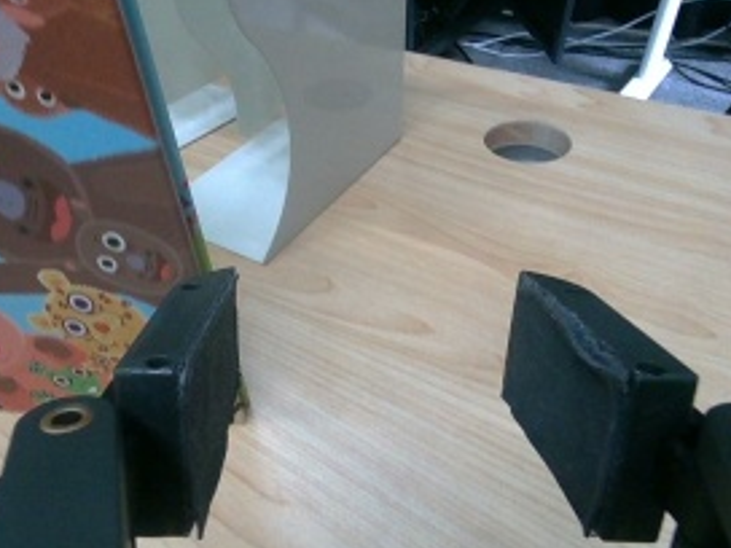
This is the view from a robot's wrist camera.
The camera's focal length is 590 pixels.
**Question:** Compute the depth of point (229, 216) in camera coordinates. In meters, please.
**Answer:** about 0.310 meters

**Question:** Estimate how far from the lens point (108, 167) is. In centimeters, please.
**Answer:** about 14.6 centimeters

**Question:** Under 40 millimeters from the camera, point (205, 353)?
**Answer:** no

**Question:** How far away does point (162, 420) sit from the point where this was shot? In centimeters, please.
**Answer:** about 6.7 centimeters

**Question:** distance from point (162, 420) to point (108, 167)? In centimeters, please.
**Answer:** about 10.0 centimeters

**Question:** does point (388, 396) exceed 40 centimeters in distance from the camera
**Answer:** no

